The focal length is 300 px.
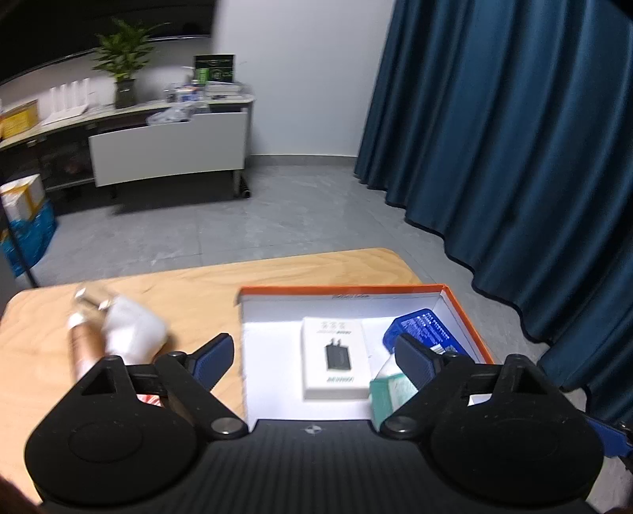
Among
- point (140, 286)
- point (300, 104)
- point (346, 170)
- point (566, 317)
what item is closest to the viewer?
point (140, 286)

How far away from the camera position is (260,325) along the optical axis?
29.9cm

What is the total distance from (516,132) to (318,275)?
964 millimetres

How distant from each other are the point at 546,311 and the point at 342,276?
891 mm

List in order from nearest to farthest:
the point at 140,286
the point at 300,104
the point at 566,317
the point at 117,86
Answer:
the point at 140,286 < the point at 566,317 < the point at 117,86 < the point at 300,104

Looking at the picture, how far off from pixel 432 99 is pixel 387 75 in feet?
0.992

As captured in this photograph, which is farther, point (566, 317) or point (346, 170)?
point (346, 170)

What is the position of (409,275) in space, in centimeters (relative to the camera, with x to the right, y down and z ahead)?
(13.5, 0.8, 41.1)

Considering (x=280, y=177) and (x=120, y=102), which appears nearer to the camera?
(x=120, y=102)

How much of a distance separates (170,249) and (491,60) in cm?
143.4

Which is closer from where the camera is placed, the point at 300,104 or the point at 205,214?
the point at 205,214

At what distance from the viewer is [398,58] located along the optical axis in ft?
3.882

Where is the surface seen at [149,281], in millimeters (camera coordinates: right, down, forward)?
(-203, 14, 321)

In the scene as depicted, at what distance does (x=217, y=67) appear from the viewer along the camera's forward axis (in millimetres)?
1076

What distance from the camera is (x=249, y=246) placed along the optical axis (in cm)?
104.0

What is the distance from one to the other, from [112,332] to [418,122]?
1.412 metres

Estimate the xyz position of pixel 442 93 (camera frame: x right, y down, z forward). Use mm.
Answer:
(561, -778, 1045)

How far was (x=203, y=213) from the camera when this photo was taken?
115.6 cm

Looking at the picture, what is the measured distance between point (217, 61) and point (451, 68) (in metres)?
1.046

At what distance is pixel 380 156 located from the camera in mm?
1483

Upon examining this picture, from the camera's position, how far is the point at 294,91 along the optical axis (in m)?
1.380

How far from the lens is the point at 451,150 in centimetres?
109.6

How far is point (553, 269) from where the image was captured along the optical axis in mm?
780
